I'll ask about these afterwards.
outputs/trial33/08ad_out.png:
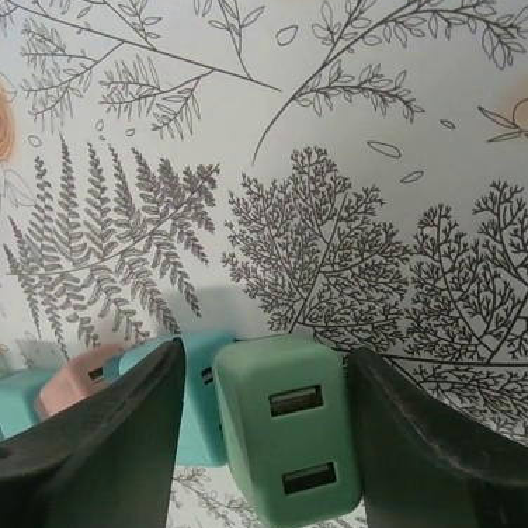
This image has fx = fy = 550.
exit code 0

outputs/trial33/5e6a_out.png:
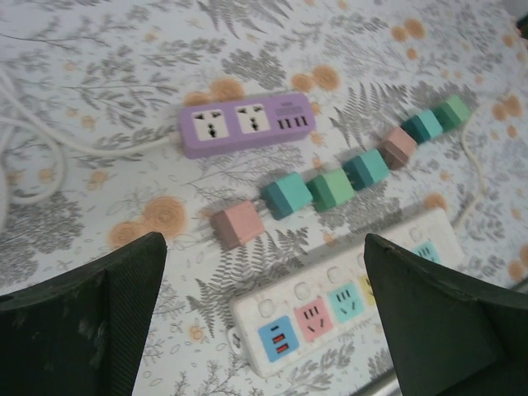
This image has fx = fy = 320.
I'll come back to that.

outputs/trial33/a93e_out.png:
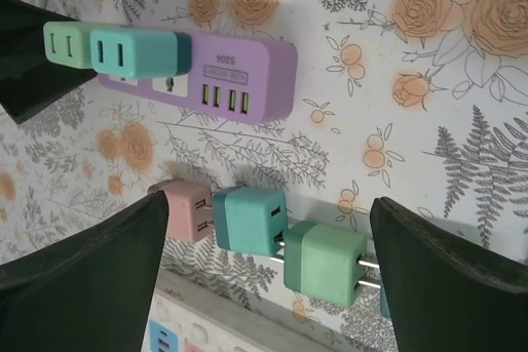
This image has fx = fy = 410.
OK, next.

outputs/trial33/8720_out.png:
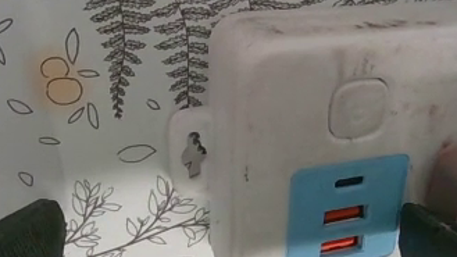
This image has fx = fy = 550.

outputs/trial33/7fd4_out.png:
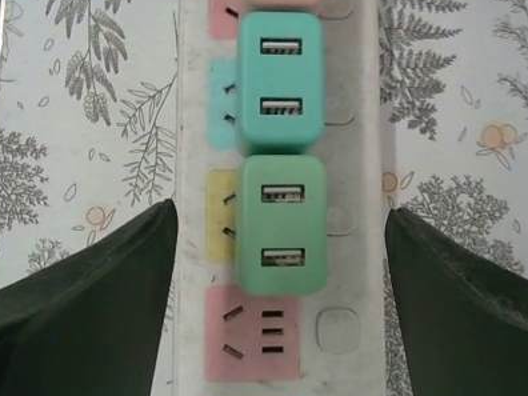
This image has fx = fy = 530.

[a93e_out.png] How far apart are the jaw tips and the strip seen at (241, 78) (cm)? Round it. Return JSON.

{"value_cm": 11}

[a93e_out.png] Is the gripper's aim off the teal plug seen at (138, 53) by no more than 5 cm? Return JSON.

{"value": false}

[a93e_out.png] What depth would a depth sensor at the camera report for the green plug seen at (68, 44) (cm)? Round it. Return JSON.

{"value_cm": 24}

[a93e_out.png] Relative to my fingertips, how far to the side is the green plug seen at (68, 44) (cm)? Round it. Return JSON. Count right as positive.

{"right_cm": -12}

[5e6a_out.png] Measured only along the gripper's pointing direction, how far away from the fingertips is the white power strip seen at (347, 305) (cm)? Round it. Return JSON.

{"value_cm": 5}

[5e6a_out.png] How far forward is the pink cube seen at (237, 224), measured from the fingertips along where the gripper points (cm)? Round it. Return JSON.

{"value_cm": 11}

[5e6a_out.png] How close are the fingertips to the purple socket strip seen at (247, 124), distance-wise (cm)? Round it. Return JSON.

{"value_cm": 24}

